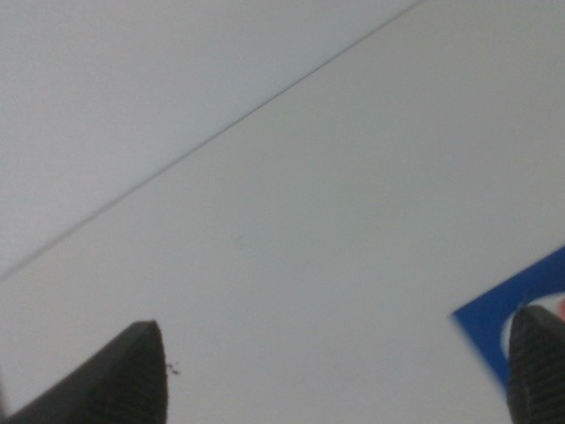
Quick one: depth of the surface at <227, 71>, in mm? 560mm, roughly.
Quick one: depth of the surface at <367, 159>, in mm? 548mm, roughly.
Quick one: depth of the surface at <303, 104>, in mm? 603mm, roughly.
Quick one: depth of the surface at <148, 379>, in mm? 109mm, roughly.
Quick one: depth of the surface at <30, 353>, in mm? 622mm, roughly.
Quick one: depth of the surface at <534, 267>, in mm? 448mm, roughly.
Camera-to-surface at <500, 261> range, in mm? It's 461mm away.
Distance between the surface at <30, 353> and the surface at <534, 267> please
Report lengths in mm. It's about 501mm.
